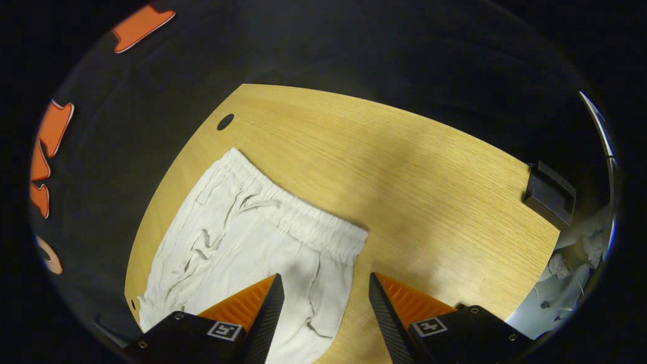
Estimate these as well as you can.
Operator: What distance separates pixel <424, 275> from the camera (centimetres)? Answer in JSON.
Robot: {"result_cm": 15}
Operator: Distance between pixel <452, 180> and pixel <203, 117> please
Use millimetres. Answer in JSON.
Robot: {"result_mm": 609}
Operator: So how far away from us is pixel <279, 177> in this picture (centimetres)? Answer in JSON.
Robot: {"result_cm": 26}
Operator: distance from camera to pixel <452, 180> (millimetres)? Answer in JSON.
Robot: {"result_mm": 181}
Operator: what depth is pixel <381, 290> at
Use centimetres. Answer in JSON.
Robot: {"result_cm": 11}
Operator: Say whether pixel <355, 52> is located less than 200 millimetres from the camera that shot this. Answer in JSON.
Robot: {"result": false}
